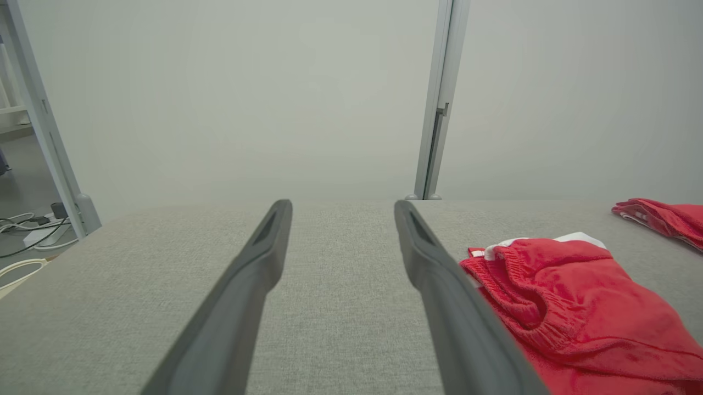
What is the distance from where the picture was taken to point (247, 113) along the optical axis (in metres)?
0.69

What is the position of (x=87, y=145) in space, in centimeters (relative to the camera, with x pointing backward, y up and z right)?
(-70.9, 12.4, -71.4)

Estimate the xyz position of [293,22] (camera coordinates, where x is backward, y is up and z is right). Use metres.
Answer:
(-0.607, 0.383, -0.128)

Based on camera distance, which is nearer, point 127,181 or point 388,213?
point 388,213

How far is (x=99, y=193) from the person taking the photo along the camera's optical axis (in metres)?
0.77

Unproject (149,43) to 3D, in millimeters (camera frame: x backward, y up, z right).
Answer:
(-612, 345, -467)

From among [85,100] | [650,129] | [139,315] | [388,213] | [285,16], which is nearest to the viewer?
[139,315]

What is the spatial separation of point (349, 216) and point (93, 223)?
88.5 cm

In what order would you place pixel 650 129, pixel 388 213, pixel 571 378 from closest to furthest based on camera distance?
pixel 571 378, pixel 388 213, pixel 650 129

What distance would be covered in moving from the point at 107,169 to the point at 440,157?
36.95 inches

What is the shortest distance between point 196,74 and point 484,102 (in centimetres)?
72.5

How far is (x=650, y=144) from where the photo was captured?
0.76 meters

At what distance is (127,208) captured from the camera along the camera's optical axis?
0.79 metres

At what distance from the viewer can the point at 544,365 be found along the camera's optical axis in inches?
7.46

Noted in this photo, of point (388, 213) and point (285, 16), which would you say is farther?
point (285, 16)

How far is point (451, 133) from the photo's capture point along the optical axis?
729 millimetres

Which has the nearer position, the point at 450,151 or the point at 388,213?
the point at 388,213

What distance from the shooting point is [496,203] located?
482 millimetres

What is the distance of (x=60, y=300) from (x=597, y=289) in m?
0.50

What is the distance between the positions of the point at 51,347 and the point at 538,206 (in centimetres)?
65.7

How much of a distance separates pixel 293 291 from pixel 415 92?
0.58m

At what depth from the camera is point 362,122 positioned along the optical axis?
70.8 centimetres

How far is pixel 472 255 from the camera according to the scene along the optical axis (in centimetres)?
31.7
